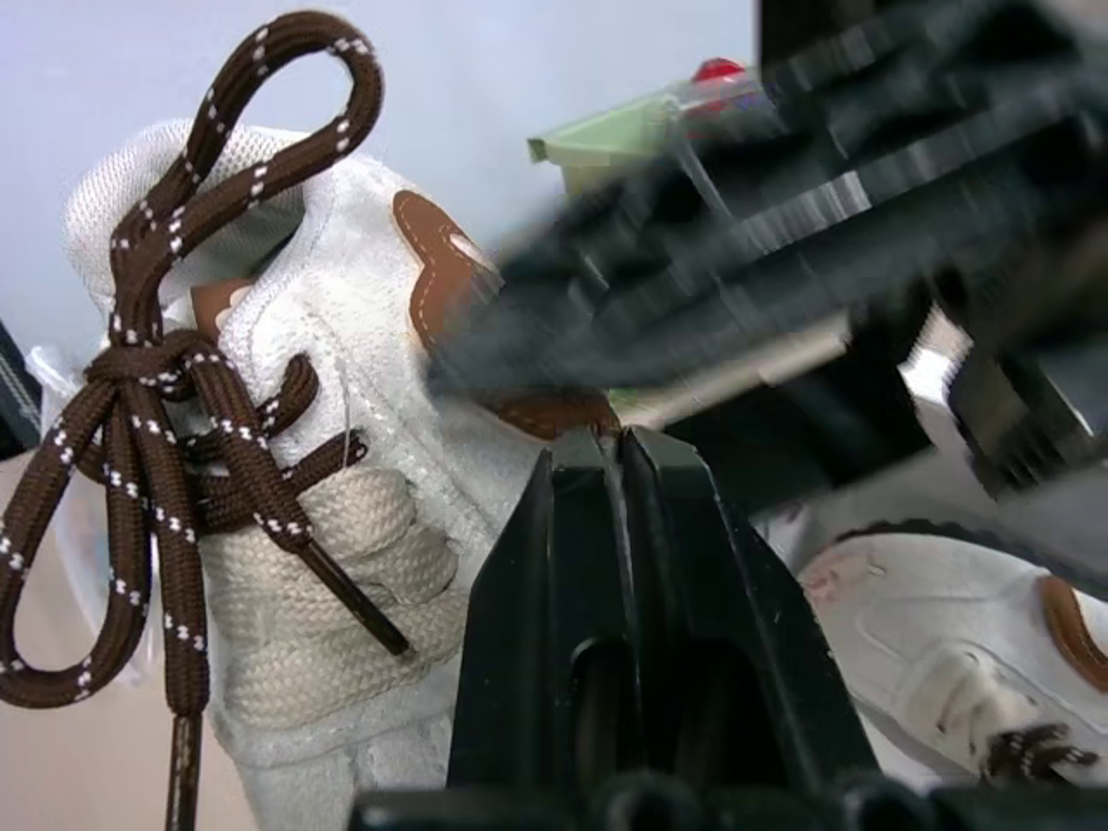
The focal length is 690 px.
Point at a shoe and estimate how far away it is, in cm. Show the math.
Position in the image: (956, 639)
Endpoints: (918, 741), (1021, 559)
Size in the image = √((1021 − 918)² + (741 − 559)²) = 209 px
Real size ≈ 6.7 cm
Depth = focal length × real size ÷ size in the image = 690 × 6.7 ÷ 209 = 22.1 cm
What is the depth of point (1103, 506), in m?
0.226
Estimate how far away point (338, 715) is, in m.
0.103
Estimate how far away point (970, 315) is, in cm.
9.3
